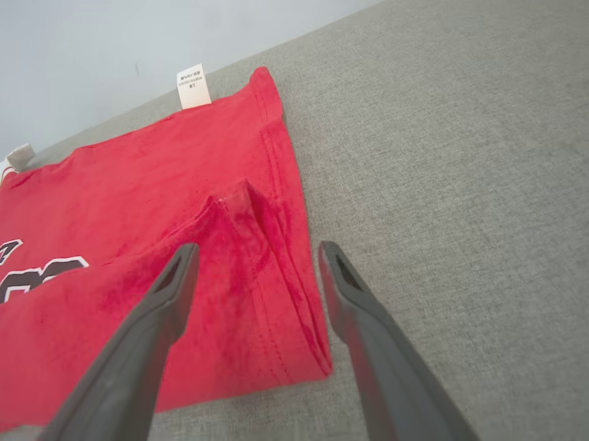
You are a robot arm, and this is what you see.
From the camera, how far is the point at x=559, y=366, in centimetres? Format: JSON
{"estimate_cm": 10.3}
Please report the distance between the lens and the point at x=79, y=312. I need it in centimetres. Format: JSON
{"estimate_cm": 13.2}
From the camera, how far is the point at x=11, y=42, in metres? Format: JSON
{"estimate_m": 0.407}
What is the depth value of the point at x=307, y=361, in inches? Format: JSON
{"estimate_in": 4.7}
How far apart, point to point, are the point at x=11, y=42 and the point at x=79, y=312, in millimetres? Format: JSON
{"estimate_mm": 512}
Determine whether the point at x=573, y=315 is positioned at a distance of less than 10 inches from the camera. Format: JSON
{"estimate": true}
